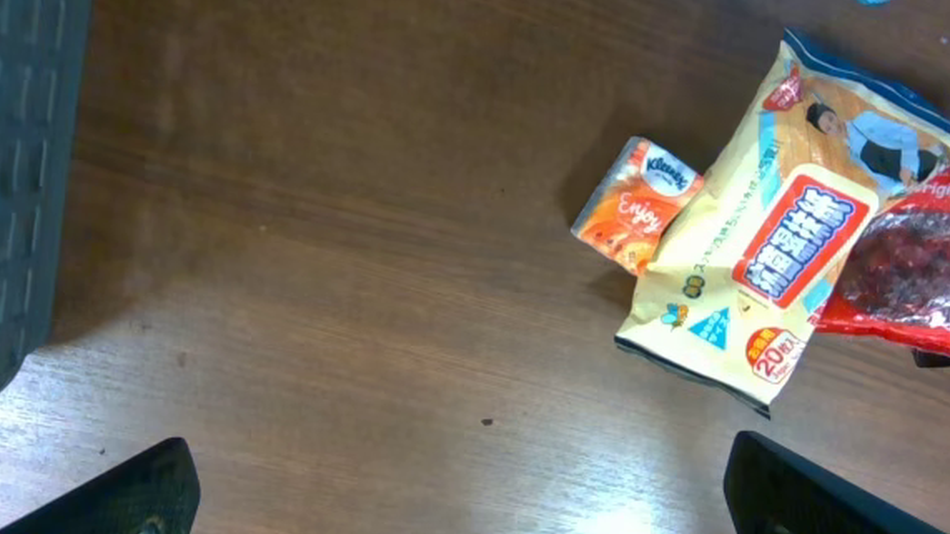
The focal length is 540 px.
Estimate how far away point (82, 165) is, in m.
0.337
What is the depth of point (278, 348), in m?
0.371
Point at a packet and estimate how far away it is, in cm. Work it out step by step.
Position in the image: (842, 140)
Edge pixels: (703, 382), (883, 81)
Span in pixels = sqrt((883 - 703)**2 + (382 - 81)**2) = 351 px
True span ~ 21.4 cm
Distance = focal length * true span / span in pixels = 540 * 21.4 / 351 = 32.9 cm
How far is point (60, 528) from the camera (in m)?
0.064
